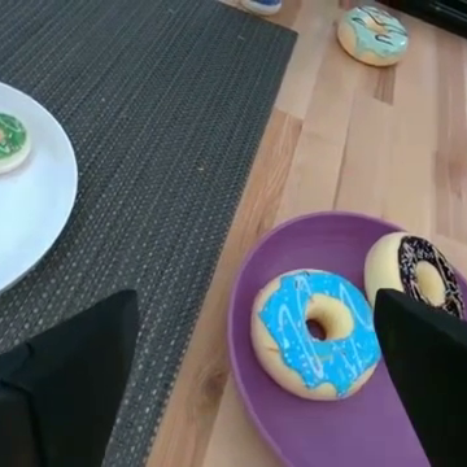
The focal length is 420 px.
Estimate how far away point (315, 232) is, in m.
0.303
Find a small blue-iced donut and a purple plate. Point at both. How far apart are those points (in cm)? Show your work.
Small blue-iced donut: pixel (321, 365), depth: about 23.9 cm
Purple plate: pixel (350, 432), depth: about 25.0 cm
Offset in the image plane: about 4.9 cm
Depth offset = 25.0 - 23.9 = 1.1 cm
Total distance = sqrt(offset in the image plane^2 + depth offset^2) = sqrt(4.9^2 + 1.1^2) = 5.0 cm
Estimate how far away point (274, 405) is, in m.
0.247
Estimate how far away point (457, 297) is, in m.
0.286
